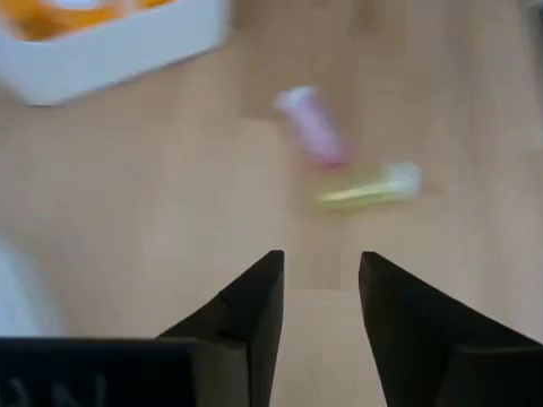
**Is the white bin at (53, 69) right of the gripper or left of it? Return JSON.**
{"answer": "left"}

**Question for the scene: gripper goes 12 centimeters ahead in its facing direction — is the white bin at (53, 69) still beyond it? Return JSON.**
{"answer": true}

